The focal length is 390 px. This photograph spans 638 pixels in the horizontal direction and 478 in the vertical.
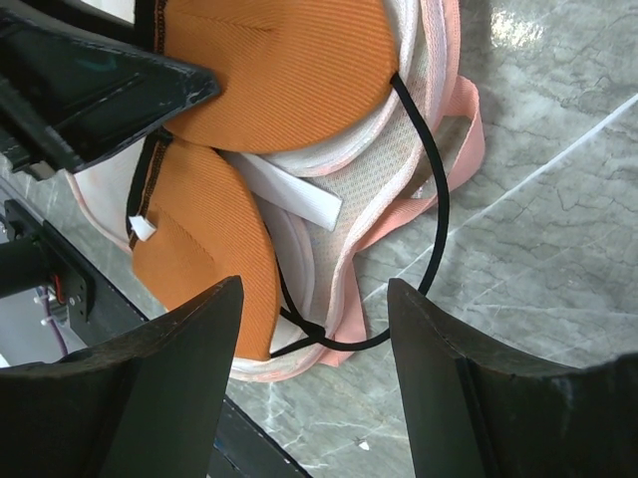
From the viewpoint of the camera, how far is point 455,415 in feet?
0.226

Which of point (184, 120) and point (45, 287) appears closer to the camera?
point (184, 120)

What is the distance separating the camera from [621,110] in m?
0.148

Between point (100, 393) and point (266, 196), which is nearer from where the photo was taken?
point (100, 393)

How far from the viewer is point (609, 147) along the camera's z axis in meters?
0.153

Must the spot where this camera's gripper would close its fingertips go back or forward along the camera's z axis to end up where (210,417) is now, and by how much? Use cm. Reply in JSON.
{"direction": "back", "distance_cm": 3.8}

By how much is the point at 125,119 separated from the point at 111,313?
1.040 feet

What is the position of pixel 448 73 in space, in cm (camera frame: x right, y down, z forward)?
(4.8, -6.6, 15.6)

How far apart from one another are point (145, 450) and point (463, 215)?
164 millimetres

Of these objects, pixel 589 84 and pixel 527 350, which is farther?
pixel 527 350

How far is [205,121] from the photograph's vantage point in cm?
21.6

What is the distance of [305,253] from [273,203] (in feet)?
0.115

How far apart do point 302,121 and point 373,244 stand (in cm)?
7.9

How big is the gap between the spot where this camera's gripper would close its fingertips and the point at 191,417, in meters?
0.066

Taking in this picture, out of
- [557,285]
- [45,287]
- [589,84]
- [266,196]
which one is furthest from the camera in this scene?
[45,287]

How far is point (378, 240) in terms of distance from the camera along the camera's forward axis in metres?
0.223

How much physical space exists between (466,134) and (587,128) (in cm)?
4.8

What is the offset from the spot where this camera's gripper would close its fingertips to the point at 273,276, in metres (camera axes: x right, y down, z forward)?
(-0.023, 0.003, 0.060)

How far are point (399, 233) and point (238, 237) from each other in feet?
0.290

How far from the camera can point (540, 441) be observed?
48 mm

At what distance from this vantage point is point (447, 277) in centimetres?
20.6

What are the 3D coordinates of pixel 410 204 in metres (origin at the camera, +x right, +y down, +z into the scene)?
(0.041, -0.016, 0.192)

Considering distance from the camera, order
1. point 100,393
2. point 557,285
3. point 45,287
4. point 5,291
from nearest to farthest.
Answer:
point 100,393, point 557,285, point 5,291, point 45,287

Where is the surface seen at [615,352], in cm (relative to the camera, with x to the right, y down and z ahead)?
(12.7, 5.1, 17.1)

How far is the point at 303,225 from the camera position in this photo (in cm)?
23.3

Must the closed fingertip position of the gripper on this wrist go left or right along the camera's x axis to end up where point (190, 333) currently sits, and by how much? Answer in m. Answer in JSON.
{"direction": "left", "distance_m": 0.028}

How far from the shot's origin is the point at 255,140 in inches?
8.10
